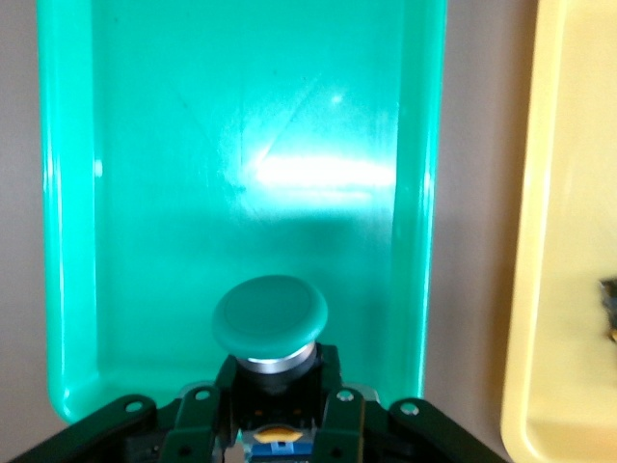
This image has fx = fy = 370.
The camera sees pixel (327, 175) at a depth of 25.3 cm.
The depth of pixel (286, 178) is 25.5 cm.
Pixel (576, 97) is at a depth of 23.9 cm.
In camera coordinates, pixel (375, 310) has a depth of 25.8 cm.
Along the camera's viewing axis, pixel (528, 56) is 23.8 cm out.
